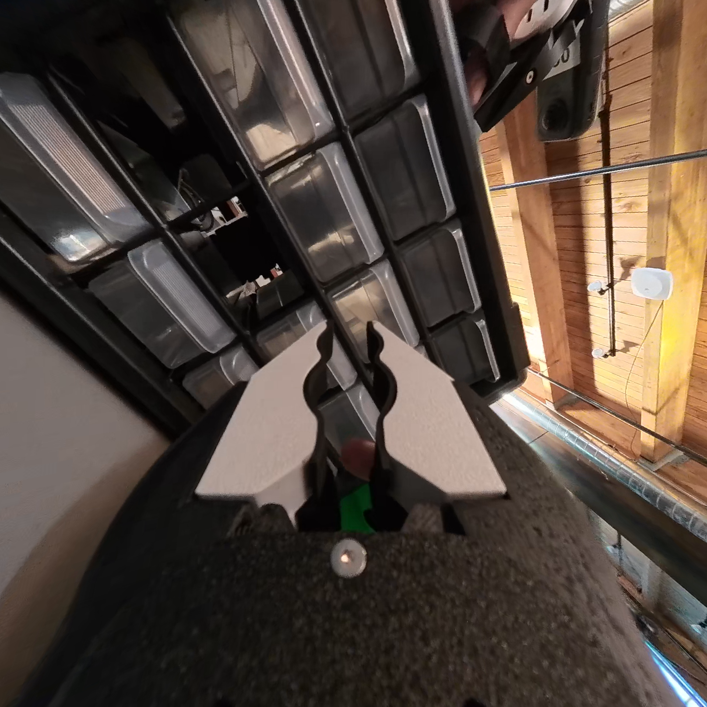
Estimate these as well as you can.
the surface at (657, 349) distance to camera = 2.51 meters
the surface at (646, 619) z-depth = 4.65 meters
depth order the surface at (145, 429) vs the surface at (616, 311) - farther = The surface at (616, 311)
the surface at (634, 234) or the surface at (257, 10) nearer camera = The surface at (257, 10)
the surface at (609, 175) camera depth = 2.46 meters
